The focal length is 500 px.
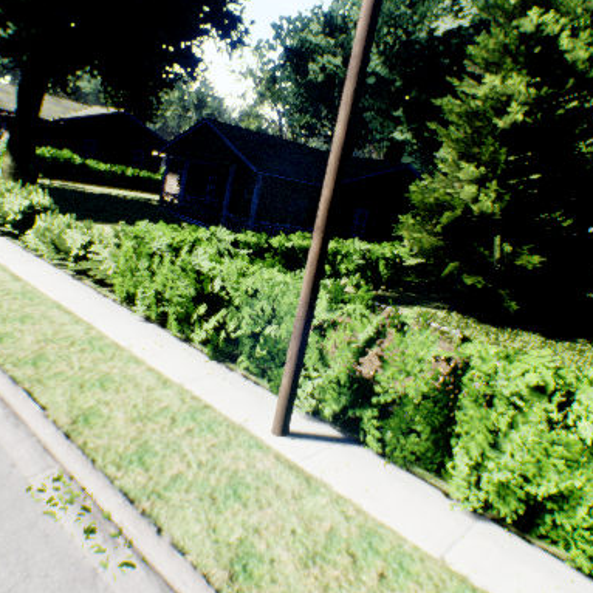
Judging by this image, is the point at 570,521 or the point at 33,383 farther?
the point at 33,383

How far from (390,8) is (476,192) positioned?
20187 millimetres

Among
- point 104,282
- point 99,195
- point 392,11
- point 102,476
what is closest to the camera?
point 102,476

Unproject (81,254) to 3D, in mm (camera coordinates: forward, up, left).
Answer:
(11888, 1068, 5282)

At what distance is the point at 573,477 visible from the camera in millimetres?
5210

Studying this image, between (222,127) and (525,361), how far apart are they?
23.0m

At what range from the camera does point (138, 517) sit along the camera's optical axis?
4513mm

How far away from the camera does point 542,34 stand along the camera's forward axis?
600 inches

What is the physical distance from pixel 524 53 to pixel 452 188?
16.5 feet

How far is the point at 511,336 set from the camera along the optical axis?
15298 mm

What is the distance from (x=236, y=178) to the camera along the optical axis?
3335 cm

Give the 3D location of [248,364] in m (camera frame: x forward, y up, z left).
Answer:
(8.08, -1.05, 0.79)

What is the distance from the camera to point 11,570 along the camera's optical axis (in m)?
3.85

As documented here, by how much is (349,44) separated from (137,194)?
2100 cm

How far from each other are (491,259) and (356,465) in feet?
38.5

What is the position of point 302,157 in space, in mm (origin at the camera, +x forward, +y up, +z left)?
(27924, 8131, -322)

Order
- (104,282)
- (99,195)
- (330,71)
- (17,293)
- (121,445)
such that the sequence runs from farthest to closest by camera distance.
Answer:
(330,71), (99,195), (104,282), (17,293), (121,445)

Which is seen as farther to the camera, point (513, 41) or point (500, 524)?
point (513, 41)

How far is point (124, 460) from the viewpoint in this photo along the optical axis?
5.24 metres

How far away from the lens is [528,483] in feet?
17.6

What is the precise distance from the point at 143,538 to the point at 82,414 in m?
2.12

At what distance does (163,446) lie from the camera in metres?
5.64

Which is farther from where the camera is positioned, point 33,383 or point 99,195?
point 99,195
